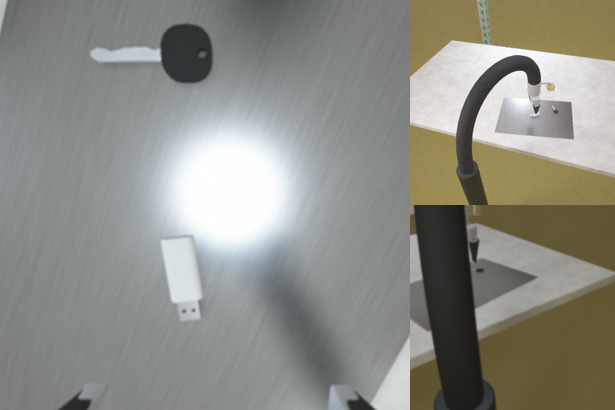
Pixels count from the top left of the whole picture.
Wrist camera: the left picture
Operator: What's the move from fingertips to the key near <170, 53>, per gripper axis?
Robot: Go 24 millimetres left, 129 millimetres up and 82 millimetres forward.
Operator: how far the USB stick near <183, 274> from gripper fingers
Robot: The gap is 81 millimetres.
